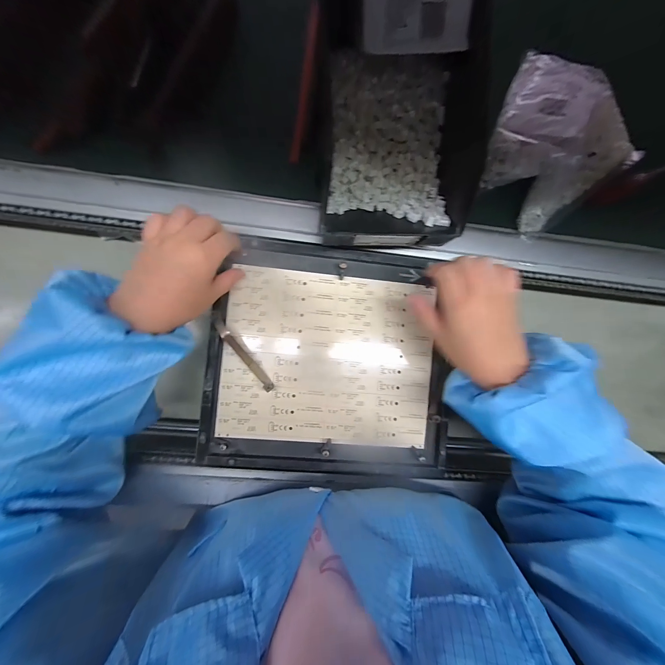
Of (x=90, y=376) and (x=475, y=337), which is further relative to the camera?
(x=475, y=337)

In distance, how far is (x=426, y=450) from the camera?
0.357m

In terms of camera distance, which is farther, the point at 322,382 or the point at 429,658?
the point at 322,382

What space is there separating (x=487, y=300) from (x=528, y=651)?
0.240 metres

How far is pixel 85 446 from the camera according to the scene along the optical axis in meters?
0.245

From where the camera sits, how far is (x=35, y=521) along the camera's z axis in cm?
21.0

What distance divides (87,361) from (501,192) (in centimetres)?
48.9

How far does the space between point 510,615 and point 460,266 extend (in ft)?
0.862

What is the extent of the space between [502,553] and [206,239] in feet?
1.260

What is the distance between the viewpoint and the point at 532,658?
155 mm

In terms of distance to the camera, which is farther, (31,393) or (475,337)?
(475,337)

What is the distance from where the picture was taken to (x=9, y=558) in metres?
0.186

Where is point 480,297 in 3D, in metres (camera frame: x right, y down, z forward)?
(0.141, -0.033, 0.266)

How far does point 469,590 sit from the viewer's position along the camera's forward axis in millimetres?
196

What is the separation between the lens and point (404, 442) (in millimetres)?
358

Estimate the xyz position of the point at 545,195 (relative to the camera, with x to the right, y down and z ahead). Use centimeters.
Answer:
(27.0, -17.3, 35.3)

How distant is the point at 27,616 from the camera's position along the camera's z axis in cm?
17.4

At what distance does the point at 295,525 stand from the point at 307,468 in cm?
10.4

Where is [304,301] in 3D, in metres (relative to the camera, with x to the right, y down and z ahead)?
(-0.035, -0.040, 0.352)

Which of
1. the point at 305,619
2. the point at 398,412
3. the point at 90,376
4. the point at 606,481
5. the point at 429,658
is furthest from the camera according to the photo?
the point at 398,412

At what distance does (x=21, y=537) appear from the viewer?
7.89 inches

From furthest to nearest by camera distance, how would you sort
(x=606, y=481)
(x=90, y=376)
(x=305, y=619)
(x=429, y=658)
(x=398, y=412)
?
(x=398, y=412) → (x=606, y=481) → (x=90, y=376) → (x=305, y=619) → (x=429, y=658)

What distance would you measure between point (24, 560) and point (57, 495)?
0.048 meters
